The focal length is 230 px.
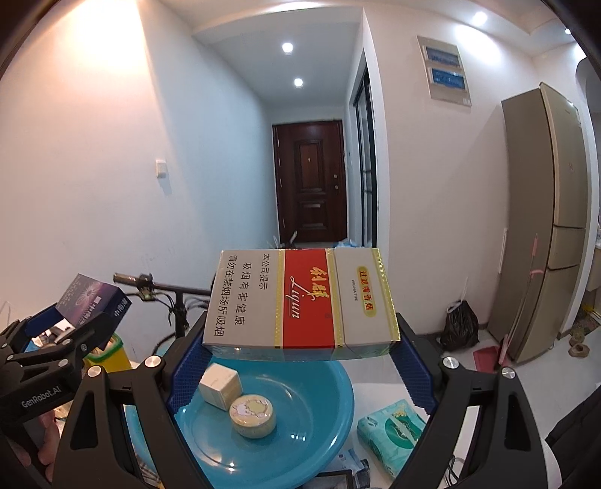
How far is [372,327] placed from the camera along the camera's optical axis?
9.2cm

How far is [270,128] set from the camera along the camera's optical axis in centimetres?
340.0

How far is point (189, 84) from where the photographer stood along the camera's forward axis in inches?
45.56

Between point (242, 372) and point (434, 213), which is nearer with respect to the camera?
point (242, 372)

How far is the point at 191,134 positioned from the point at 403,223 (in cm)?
146.7

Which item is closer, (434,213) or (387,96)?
(387,96)

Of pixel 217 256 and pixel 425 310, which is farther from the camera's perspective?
pixel 217 256

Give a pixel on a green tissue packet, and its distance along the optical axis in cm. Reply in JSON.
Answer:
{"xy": [391, 429], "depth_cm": 22.9}

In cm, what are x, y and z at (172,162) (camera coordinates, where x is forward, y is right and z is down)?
(114.3, -74.8, -52.3)

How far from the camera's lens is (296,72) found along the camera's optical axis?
2046mm

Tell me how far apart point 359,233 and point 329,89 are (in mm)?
2063

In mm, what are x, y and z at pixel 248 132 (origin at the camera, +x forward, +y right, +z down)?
(2414, -590, -1392)

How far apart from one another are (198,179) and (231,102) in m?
1.058

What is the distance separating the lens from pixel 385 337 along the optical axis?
88 mm

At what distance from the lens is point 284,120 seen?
342.7cm

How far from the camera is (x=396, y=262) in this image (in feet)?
4.231

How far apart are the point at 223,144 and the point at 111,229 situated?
136.6 cm

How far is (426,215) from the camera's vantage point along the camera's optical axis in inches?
46.58

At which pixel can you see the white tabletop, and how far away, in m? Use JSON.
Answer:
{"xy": [379, 395], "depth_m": 0.336}
